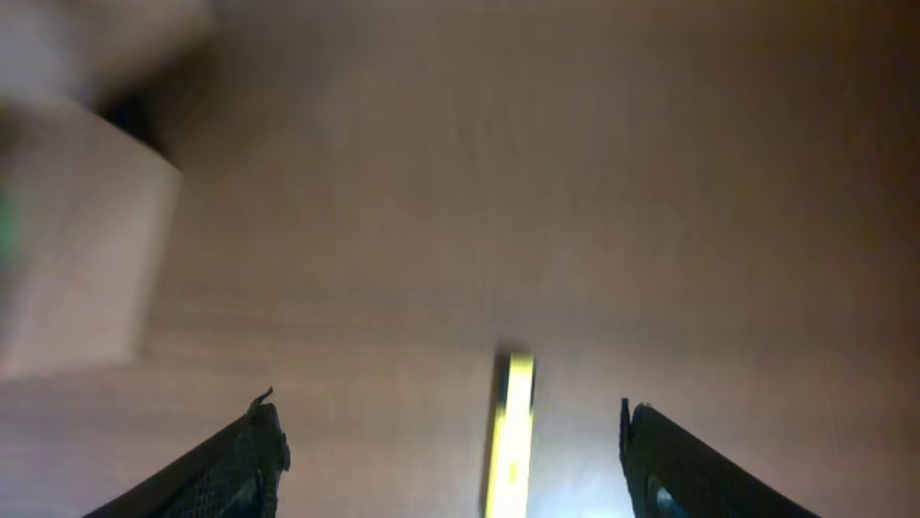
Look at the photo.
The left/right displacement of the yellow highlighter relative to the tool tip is 3.6 cm to the right.
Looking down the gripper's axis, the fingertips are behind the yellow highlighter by 16.2 cm.
